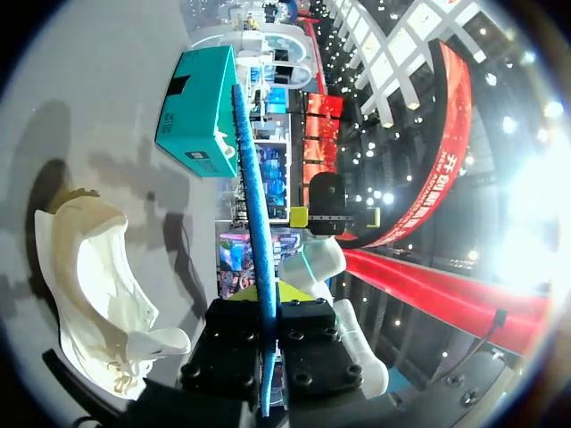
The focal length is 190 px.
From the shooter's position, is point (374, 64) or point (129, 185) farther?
point (374, 64)

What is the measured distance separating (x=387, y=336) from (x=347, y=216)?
22.414 feet

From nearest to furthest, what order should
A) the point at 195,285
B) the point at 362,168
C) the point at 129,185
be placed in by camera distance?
the point at 129,185, the point at 195,285, the point at 362,168

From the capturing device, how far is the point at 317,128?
7038mm

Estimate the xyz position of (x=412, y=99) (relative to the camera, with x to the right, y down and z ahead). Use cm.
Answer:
(375.1, -315.5, 354.3)

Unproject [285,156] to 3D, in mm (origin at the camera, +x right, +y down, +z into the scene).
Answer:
(297, -2149, 7050)

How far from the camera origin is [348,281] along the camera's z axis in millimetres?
6989

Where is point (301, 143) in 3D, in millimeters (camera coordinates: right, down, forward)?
(901, -2728, 7061)

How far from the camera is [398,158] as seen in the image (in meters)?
4.76

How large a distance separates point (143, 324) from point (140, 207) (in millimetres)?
237

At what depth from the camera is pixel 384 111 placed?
187.05 inches

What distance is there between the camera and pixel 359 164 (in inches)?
261.03

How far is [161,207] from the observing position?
0.38 metres

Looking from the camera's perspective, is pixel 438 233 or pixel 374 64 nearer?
pixel 438 233

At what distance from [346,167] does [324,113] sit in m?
2.45

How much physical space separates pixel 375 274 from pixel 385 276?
0.45m

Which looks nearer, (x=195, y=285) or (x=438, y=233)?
(x=195, y=285)

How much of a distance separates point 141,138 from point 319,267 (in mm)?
480

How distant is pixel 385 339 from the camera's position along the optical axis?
4.49 m

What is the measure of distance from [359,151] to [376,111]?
1.76m

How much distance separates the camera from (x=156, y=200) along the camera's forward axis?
0.36 metres

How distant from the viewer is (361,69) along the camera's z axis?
5530mm

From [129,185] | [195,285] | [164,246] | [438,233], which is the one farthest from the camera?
[438,233]
